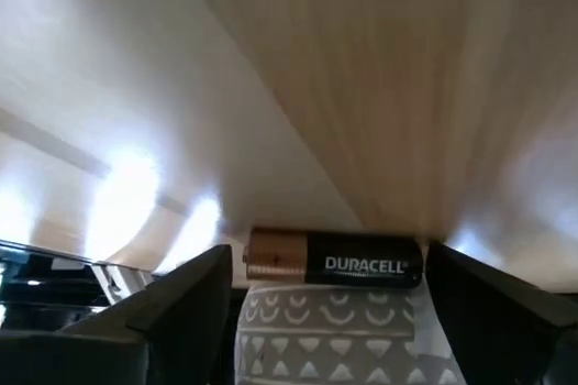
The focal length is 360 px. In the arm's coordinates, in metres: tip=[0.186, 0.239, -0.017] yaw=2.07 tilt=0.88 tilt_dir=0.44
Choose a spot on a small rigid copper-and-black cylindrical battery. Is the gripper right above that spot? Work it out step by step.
Small rigid copper-and-black cylindrical battery: at (334, 264)
Where the gripper would land: (329, 262)
Offset right in the picture ≈ 0.000 m
Offset up in the picture ≈ 0.009 m
Picture right, in the arm's axes = (cos(yaw), sin(yaw)) = (cos(2.07), sin(2.07)) = (-0.479, 0.878)
Picture up, in the arm's axes = (-sin(yaw), cos(yaw)) = (-0.878, -0.479)
Move = offset right × picture right + offset up × picture up = 0.000 × (-0.479, 0.878) + 0.009 × (-0.878, -0.479) = (-0.008, -0.004) m
New position = tip + move = (0.186, 0.239) + (-0.008, -0.004) = (0.178, 0.235) m
Length of the move = √((-0.008)² + (-0.004)²) = 0.009 m
Lined up (within 0.02 m)? 0.009 < 0.02, so yes
